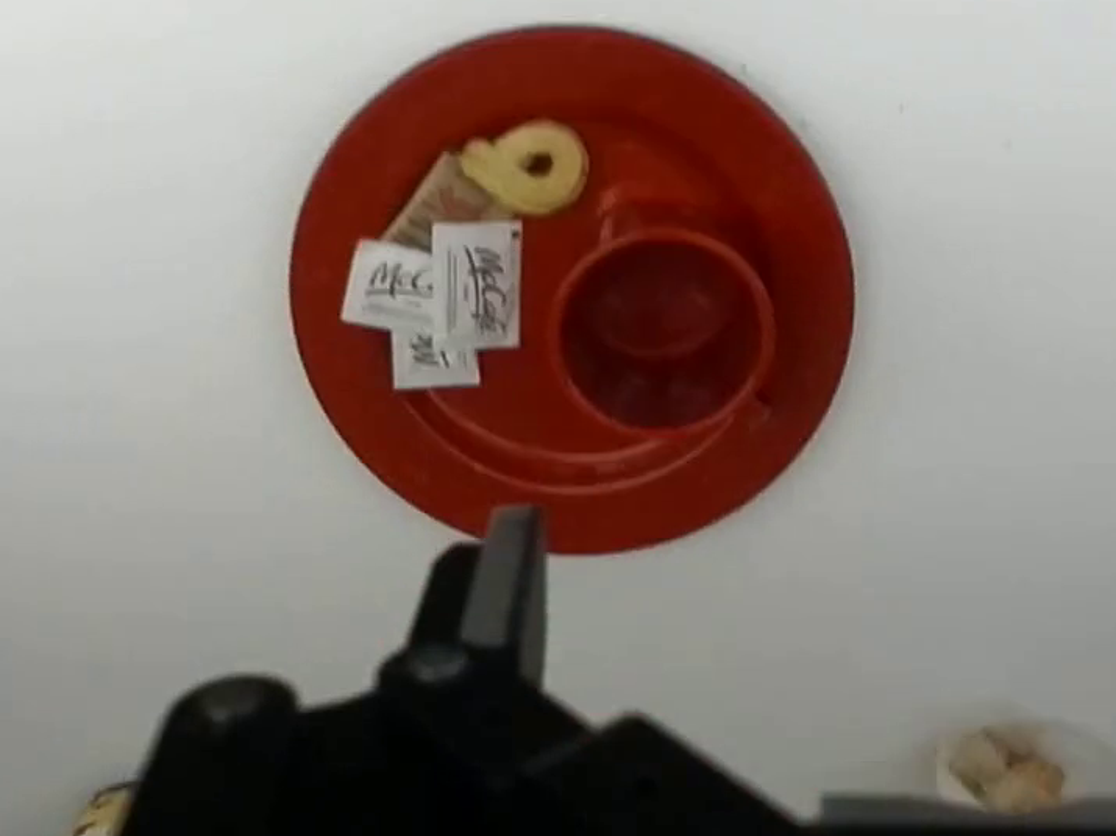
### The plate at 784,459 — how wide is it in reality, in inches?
I'd estimate 10.2 in.

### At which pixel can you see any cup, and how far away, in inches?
665,331, 20.8 in

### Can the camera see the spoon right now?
No.

